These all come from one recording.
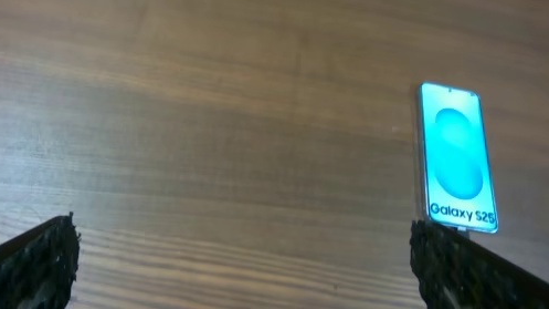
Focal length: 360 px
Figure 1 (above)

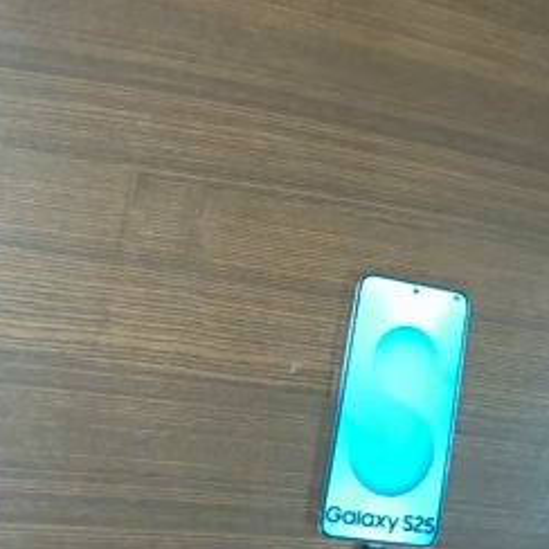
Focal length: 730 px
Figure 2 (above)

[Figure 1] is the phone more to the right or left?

right

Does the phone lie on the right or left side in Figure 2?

right

